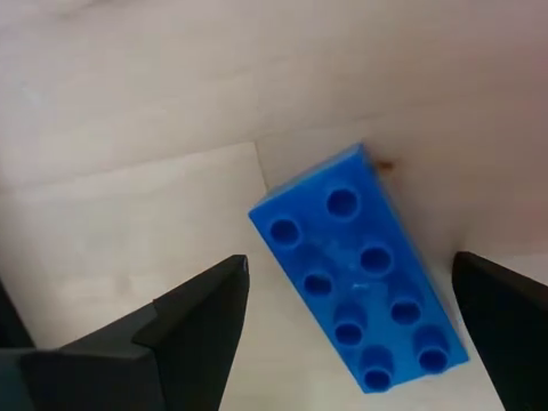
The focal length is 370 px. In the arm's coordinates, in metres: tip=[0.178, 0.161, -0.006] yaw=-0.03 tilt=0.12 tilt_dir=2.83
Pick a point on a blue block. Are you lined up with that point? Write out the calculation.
Blue block: pixel (359, 287)
Going straight down, the gripper lands at: (350, 273)
Gap right in the image ≈ 0.003 m
Gap up in the image ≈ 0.002 m
Image right, in the arm's axes = (cos(yaw), sin(yaw)) = (cos(-0.03), sin(-0.03)) = (1.000, -0.030)
Image up, in the arm's axes = (-sin(yaw), cos(yaw)) = (0.030, 1.000)
Move = gap right × image right + gap up × image up = 0.003 × (1.000, -0.030) + 0.002 × (0.030, 1.000) = (0.003, 0.002) m
Target = tip + move = (0.178, 0.161) + (0.003, 0.002) = (0.181, 0.163) m
Length of the move = √(0.003² + 0.002²) = 0.004 m
Lined up (within 0.02 m)? 0.004 < 0.02, so yes
